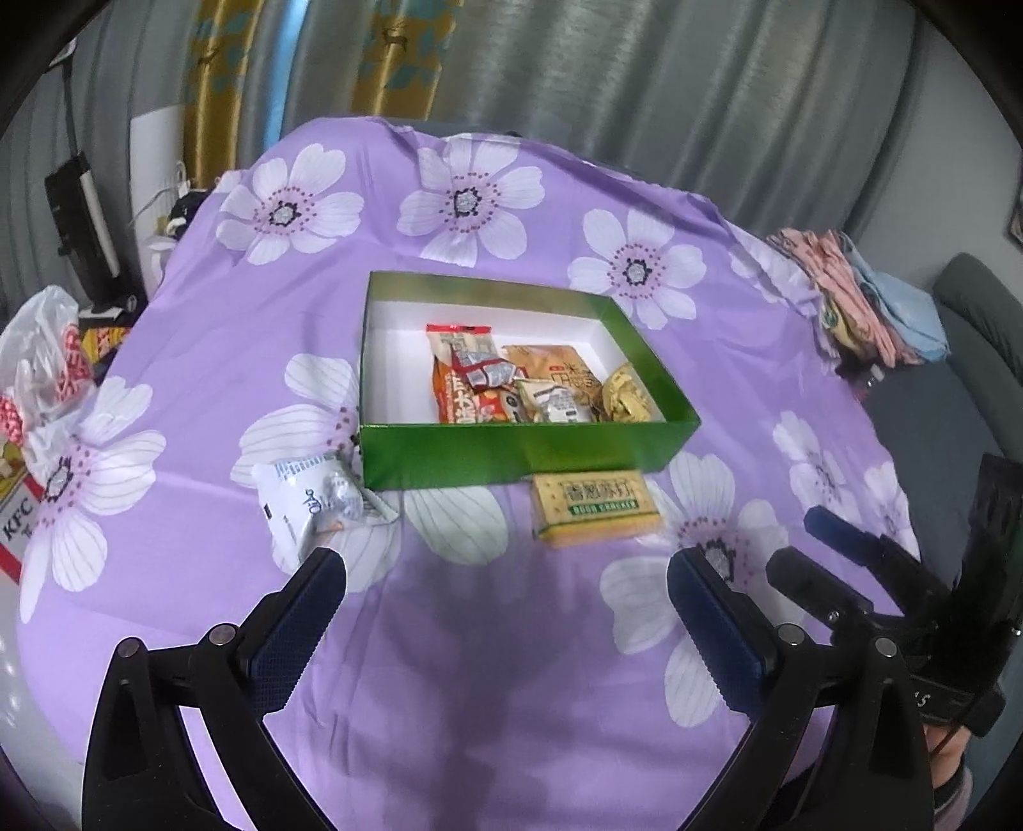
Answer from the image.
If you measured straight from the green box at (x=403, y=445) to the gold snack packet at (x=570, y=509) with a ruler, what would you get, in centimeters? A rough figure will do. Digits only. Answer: 13
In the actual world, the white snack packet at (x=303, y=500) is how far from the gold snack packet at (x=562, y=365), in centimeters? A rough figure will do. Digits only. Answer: 26
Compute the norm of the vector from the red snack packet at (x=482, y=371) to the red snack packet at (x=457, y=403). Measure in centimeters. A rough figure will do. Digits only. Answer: 6
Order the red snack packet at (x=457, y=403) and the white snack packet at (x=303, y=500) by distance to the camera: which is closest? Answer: white snack packet
